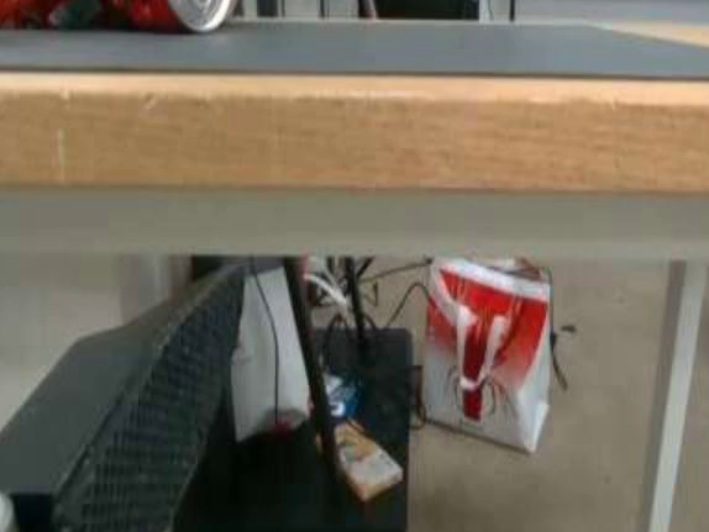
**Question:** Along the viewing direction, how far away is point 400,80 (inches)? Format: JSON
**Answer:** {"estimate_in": 6.7}

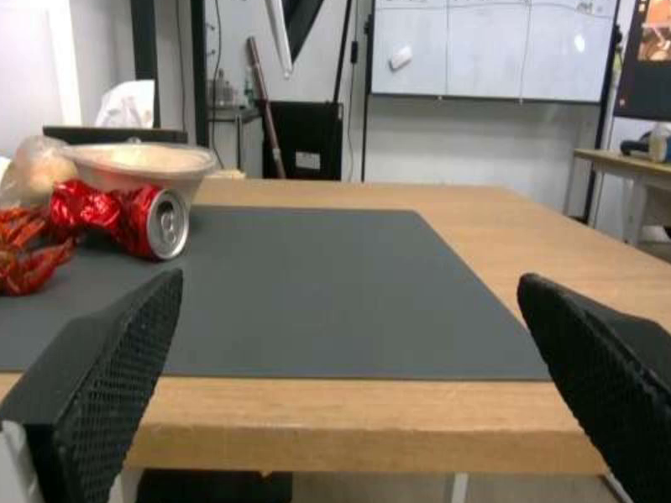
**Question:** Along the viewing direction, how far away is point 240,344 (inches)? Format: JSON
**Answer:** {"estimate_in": 10.3}

